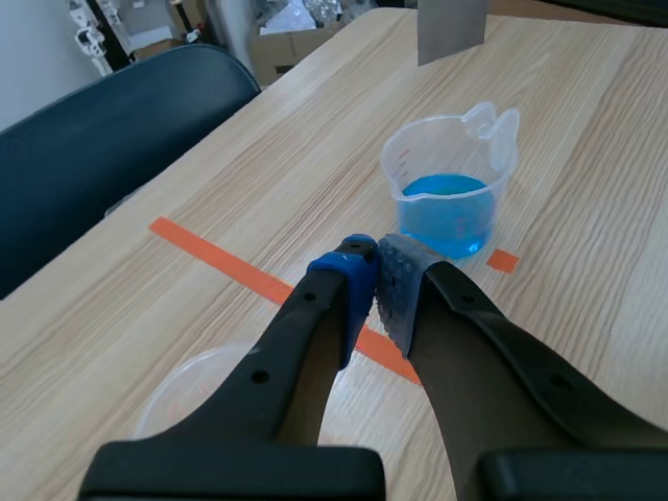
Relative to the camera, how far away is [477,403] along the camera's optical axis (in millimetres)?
82

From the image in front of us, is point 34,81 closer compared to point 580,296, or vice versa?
point 580,296

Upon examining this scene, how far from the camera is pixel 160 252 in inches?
15.90

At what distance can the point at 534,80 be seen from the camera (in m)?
0.481

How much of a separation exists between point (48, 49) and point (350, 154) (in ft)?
5.112

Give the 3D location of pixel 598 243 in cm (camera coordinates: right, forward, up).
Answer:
(20.7, 32.2, 1.1)

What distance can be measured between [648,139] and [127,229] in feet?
1.733

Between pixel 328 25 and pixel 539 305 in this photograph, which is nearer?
pixel 539 305

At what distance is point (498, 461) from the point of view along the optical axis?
46 mm

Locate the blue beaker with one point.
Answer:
(449,192)

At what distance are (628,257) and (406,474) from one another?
0.763 feet

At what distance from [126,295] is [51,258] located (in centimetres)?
20.4

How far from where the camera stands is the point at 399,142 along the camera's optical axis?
31.9 centimetres

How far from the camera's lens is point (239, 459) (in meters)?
0.046

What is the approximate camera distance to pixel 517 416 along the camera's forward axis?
0.224 ft

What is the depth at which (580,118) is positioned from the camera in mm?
422

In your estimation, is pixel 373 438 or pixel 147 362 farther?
pixel 147 362

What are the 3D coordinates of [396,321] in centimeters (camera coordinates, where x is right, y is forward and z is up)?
(1.7, 12.1, -1.9)
